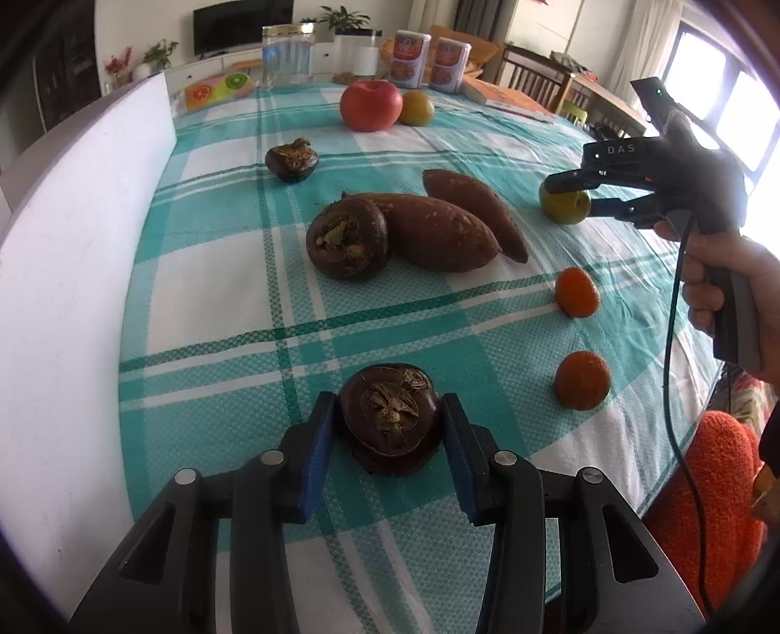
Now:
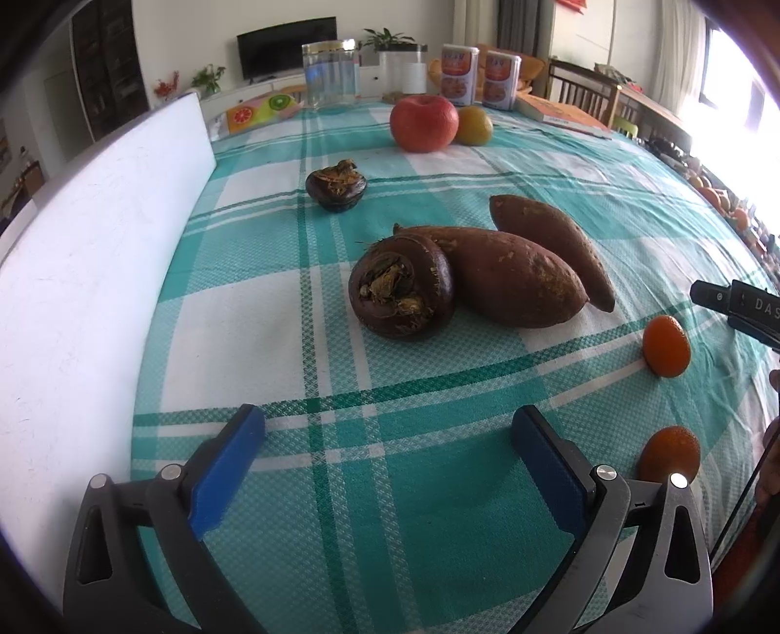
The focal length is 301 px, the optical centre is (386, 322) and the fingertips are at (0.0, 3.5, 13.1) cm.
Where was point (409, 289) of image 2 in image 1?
[355, 238]
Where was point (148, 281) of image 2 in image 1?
[126, 246]
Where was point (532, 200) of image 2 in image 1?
[460, 174]
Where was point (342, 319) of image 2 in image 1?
[300, 267]
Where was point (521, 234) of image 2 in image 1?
[446, 199]
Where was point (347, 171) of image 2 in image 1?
[302, 148]
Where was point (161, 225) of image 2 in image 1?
[134, 196]
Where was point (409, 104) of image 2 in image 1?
[358, 88]
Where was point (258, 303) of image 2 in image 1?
[227, 258]
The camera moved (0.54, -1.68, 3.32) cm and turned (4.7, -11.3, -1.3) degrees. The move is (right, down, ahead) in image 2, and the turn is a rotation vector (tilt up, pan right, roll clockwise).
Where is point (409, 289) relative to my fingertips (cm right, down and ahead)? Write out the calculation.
In image 1: (355, 238)
Lens distortion: too large to triangulate
Depth by eye: about 11.5 cm
Right of the camera = (x - centre x) * depth / focal length = (409 - 386) * 11.5 / 301 = 0.9 cm
Down from the camera = (y - centre y) * depth / focal length = (289 - 322) * 11.5 / 301 = -1.3 cm
Offset = (right, down, depth) - fingertips = (0.9, -1.3, 11.5) - (0.0, 3.5, 13.1) = (0.9, -4.8, -1.6) cm
Between the fingers? no
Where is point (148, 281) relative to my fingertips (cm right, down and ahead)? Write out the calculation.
In image 1: (126, 246)
Lens distortion: too large to triangulate
Depth by eye: about 14.2 cm
Right of the camera: about -14.6 cm
Down from the camera: about -2.5 cm
Offset = (right, down, depth) - fingertips = (-14.6, -2.5, 14.2) - (0.0, 3.5, 13.1) = (-14.6, -6.0, 1.1) cm
Between the fingers? no
